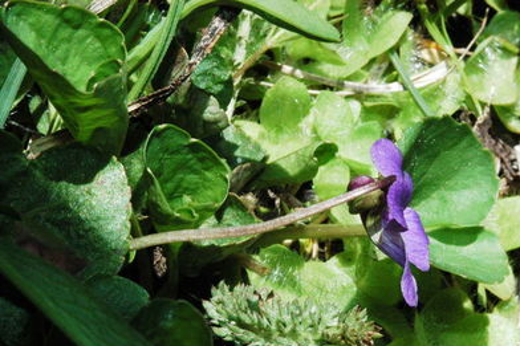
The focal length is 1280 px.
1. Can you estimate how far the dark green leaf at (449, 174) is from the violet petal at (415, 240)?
~0.5 inches
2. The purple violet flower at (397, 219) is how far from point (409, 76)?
~1.7 inches
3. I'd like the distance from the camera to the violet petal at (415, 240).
~5.4 inches
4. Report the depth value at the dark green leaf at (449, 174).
~5.7 inches
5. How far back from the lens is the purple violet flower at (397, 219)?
~5.3 inches
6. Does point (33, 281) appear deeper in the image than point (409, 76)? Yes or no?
no
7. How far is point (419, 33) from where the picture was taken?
~7.0 inches
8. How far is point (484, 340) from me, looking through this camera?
~6.1 inches
